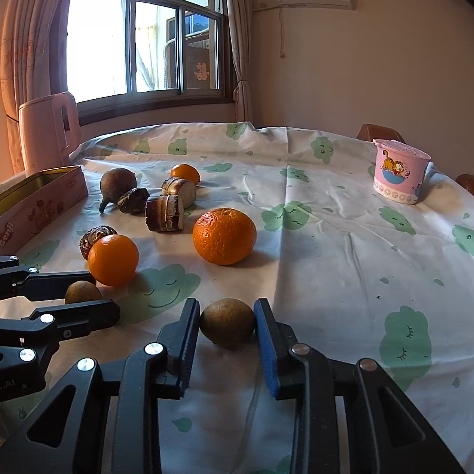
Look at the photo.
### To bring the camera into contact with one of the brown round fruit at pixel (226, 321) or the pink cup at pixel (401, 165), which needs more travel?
The pink cup

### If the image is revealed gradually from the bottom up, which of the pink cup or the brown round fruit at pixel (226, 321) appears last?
The pink cup

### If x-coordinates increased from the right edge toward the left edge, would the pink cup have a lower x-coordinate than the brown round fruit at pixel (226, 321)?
Yes

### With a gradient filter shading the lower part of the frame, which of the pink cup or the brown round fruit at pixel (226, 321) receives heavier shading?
The brown round fruit

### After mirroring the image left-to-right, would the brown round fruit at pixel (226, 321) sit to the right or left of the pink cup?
Right

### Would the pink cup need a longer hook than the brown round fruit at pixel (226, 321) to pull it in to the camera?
Yes

